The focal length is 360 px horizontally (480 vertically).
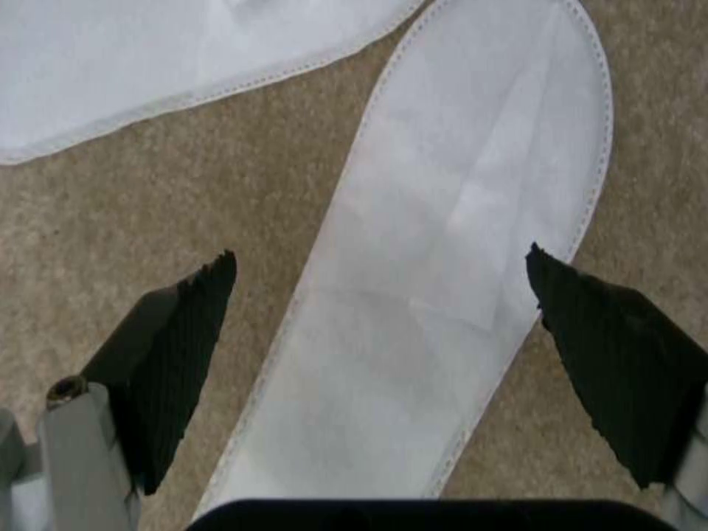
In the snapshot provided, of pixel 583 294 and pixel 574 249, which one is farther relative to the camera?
pixel 574 249

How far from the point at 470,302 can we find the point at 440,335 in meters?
0.02

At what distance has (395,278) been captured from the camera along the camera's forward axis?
0.18m

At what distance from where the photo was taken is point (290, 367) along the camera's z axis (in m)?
0.17

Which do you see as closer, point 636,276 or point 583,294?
point 583,294

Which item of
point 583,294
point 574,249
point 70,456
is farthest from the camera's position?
point 574,249

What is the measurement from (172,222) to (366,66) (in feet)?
0.39

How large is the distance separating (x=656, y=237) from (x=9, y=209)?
1.088 feet

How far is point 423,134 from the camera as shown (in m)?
0.18

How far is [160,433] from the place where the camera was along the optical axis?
7.9 centimetres

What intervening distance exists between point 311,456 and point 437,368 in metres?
0.07

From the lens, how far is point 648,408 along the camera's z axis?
0.254 ft

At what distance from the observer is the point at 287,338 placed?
0.18 metres

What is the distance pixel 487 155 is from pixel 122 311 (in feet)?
0.63

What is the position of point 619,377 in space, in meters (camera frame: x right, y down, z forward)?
(0.063, 0.020, 0.085)

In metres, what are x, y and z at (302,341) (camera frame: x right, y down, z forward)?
(-0.026, 0.027, 0.175)

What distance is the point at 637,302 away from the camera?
0.09 meters

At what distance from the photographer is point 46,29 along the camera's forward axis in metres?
0.19

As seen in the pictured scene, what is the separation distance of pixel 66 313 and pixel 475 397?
20.9cm

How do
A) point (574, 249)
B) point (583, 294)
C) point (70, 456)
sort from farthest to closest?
point (574, 249), point (583, 294), point (70, 456)

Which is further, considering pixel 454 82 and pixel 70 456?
pixel 454 82

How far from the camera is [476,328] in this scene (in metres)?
0.17

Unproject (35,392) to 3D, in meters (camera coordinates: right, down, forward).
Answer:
(-0.166, 0.049, 0.185)
